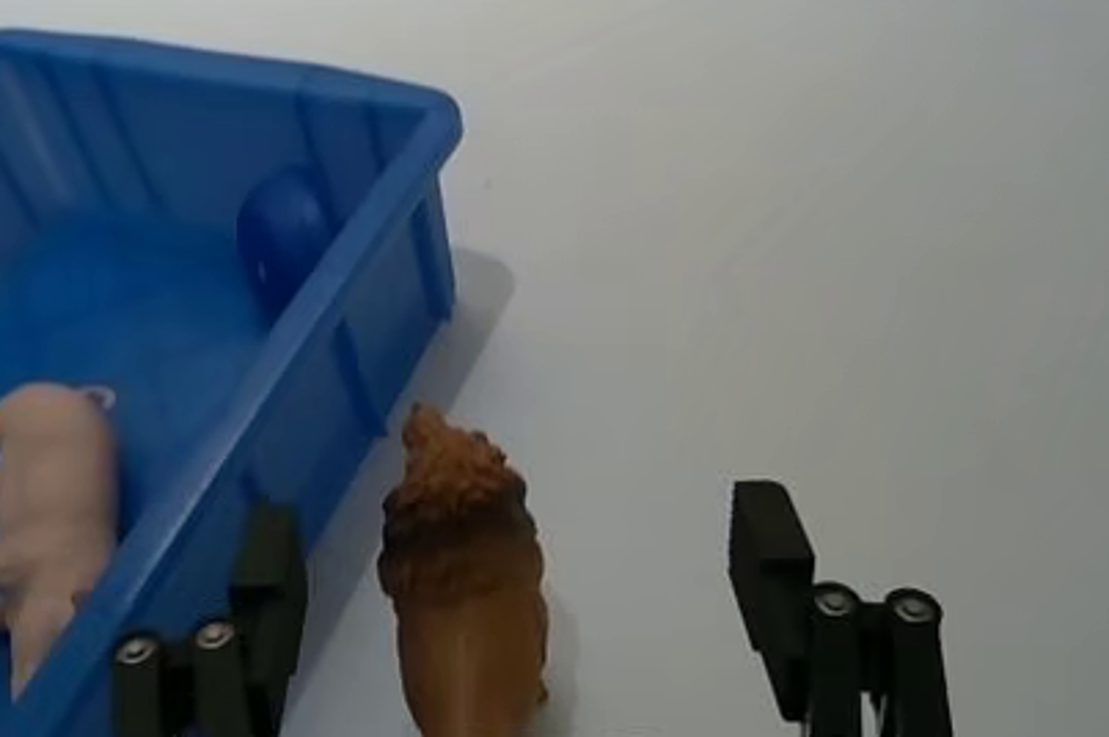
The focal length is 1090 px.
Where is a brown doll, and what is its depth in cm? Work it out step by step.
Location: (458, 576)
Endpoints: (385, 591), (542, 564)
Apparent span = √((542 - 385)² + (591 - 564)²) = 159 px
Actual span ≈ 3.2 cm
Depth = focal length · actual span / apparent span = 1090 · 3.2 / 159 = 21.9 cm
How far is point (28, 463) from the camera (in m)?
0.28
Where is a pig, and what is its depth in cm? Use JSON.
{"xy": [31, 501], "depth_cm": 26.8}
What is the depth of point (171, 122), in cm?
34.7
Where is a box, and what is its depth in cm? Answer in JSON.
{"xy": [218, 67], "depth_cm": 32.9}
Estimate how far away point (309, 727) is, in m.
0.25
